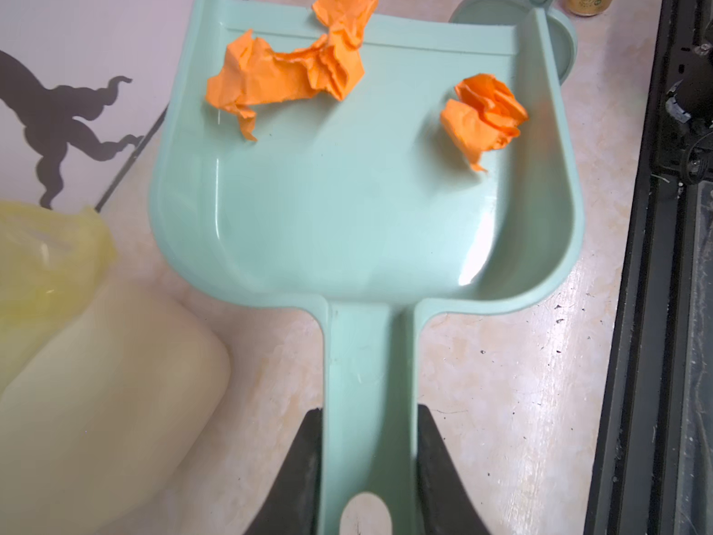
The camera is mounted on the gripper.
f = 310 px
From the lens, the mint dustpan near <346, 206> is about 127 mm away.
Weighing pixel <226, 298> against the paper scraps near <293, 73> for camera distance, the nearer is pixel <226, 298>.
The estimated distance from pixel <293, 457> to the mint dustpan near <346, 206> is 84 mm.
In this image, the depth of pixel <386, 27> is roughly 134 mm.
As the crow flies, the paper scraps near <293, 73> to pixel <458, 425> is 327 mm.
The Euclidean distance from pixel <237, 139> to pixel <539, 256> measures 126 mm.
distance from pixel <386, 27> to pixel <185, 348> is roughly 303 mm
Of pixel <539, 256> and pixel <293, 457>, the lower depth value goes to pixel <293, 457>.
